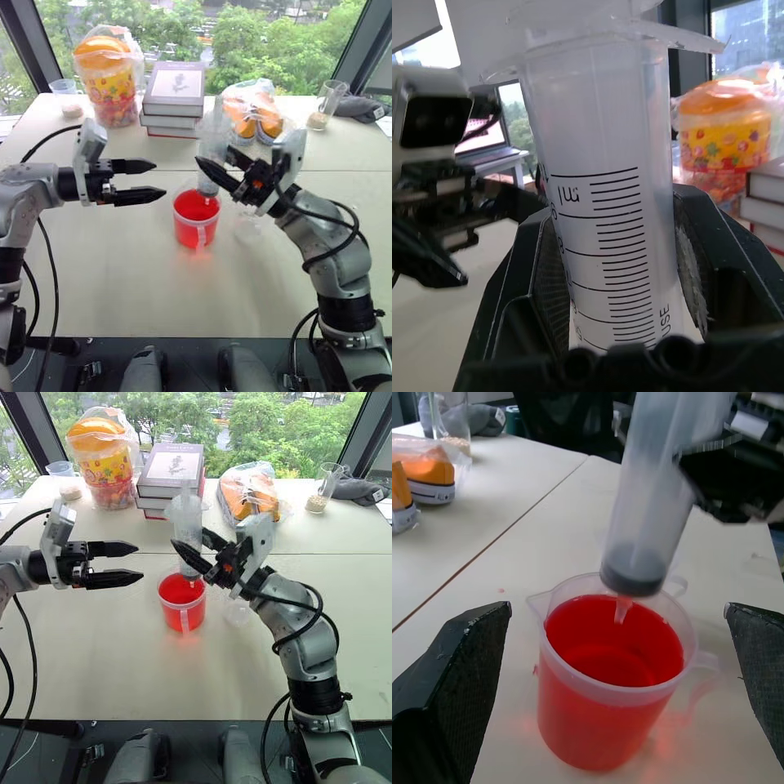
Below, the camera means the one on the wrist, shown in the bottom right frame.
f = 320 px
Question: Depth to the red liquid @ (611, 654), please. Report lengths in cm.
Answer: 23.2cm.

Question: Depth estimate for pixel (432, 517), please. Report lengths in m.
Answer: Roughly 0.419m from the viewpoint.

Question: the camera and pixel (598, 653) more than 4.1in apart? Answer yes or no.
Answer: Yes.

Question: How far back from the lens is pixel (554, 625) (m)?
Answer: About 0.197m from the camera.

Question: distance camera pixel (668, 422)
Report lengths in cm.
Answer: I'd say 13.2cm.

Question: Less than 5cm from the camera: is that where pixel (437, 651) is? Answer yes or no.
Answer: No.

